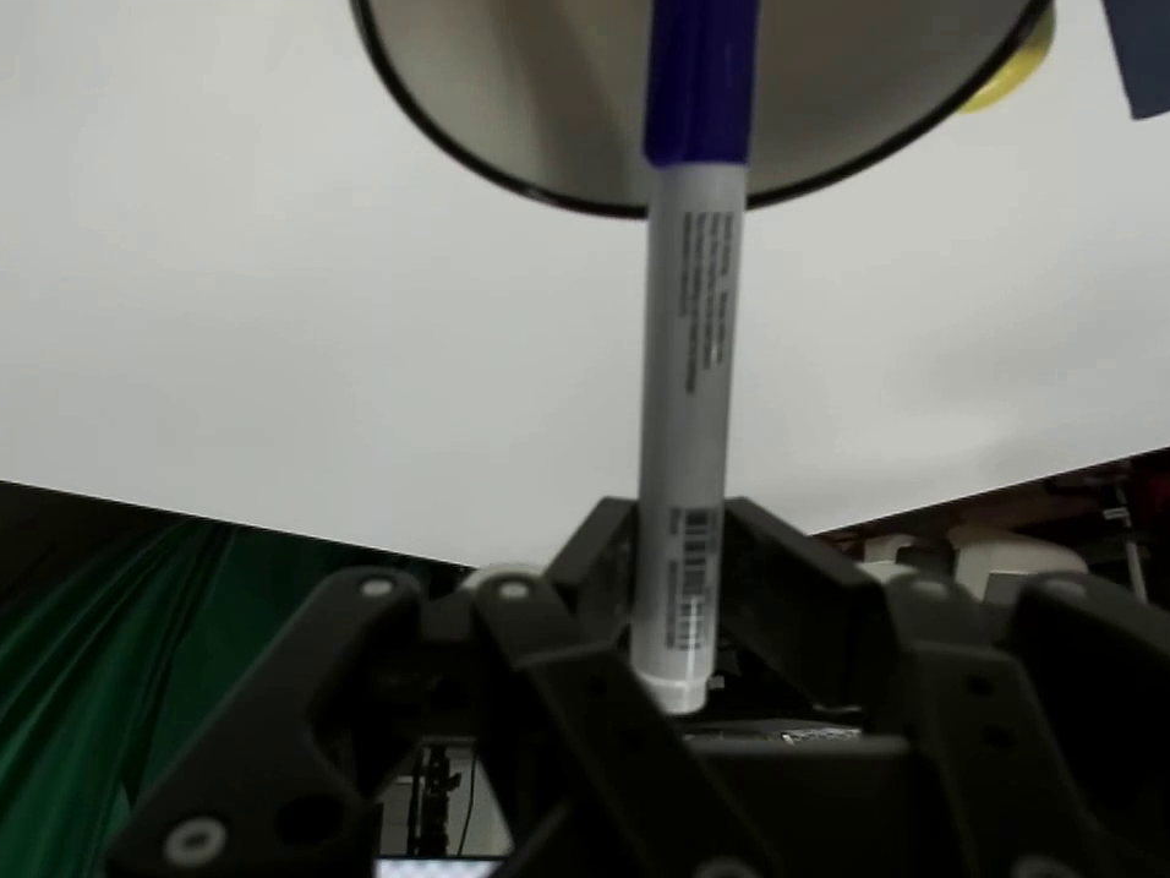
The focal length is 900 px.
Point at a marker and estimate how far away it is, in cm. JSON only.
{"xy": [685, 74], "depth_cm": 13.1}
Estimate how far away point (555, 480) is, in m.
0.566
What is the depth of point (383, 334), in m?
0.397
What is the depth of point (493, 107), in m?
0.150
